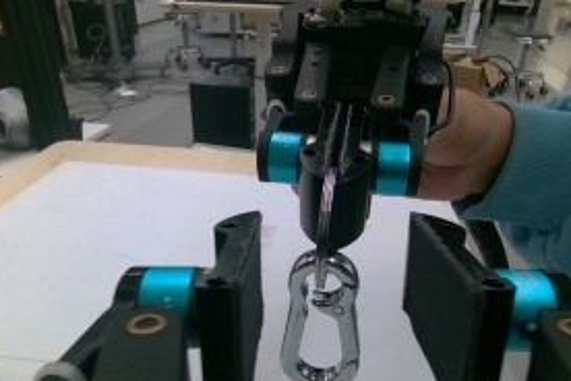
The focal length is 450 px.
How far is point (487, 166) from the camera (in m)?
0.25
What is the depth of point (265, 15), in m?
1.86
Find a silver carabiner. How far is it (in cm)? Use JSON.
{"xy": [332, 303], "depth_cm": 12.3}
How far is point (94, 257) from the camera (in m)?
0.42
